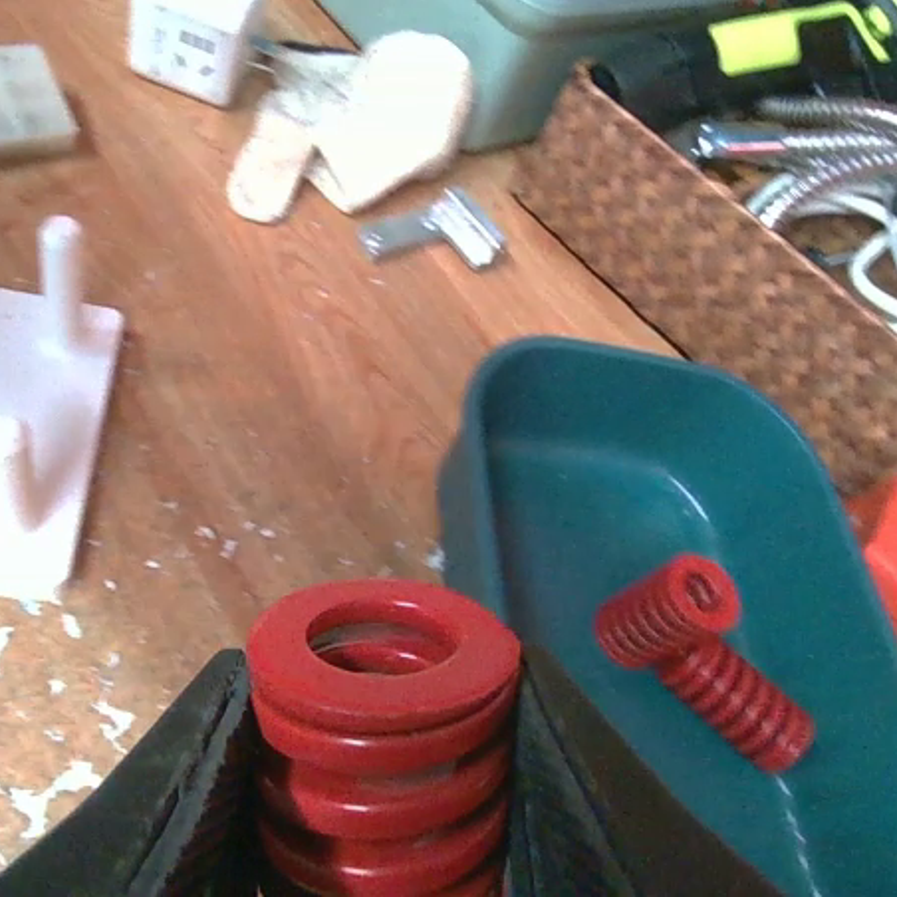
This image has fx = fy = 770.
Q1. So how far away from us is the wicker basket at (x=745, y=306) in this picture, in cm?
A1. 38.8 cm

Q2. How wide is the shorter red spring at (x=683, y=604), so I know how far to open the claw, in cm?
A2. 3.0 cm

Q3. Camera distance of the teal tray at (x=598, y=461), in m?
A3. 0.365 m

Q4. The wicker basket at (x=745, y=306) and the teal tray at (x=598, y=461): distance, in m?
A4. 0.114 m

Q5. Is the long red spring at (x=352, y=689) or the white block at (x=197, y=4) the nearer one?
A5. the long red spring

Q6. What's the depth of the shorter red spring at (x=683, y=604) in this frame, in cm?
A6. 27.4 cm

